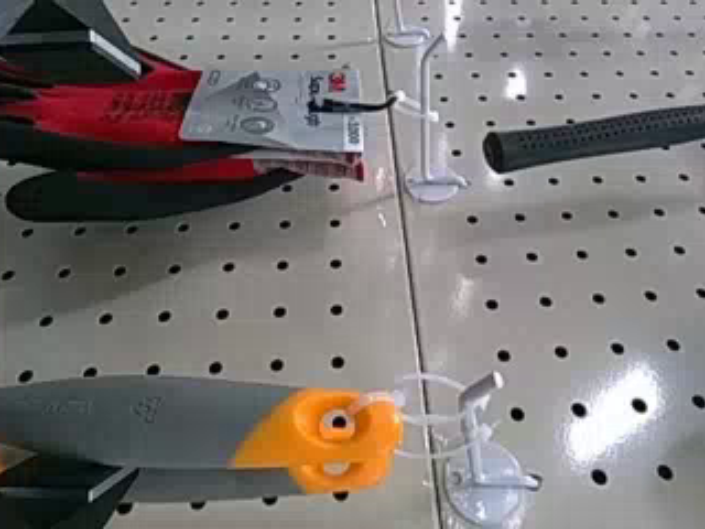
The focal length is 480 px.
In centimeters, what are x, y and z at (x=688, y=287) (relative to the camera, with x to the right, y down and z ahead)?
(18.0, 1.3, 24.6)

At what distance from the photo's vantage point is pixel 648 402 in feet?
0.696

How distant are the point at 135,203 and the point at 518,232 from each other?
0.708ft

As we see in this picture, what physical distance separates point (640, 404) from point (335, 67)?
12.20 inches

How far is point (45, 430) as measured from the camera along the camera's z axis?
0.127 meters

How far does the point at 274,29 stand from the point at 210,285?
26.3 cm

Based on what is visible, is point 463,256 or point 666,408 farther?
point 463,256

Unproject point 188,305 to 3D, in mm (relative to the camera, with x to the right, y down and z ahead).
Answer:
(-84, 21, 250)

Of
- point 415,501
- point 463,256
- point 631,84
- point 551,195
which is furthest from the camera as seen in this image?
point 631,84

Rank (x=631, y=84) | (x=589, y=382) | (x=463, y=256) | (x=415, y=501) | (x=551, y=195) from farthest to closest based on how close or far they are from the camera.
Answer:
(x=631, y=84), (x=551, y=195), (x=463, y=256), (x=589, y=382), (x=415, y=501)

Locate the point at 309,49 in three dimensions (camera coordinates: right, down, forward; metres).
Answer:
(-0.035, -0.176, 0.393)

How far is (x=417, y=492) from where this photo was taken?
19.7cm

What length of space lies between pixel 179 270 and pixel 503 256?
17.8cm

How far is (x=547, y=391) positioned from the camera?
0.714 ft

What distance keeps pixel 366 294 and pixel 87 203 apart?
16.1cm

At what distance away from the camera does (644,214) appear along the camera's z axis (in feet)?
0.908

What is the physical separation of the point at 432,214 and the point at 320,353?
0.107 metres

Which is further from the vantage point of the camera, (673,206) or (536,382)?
(673,206)

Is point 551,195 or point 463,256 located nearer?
point 463,256

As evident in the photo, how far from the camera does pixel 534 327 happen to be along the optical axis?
0.237 metres

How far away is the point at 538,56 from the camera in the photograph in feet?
1.238

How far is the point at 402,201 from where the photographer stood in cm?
28.8

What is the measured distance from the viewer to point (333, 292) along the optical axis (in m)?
0.253
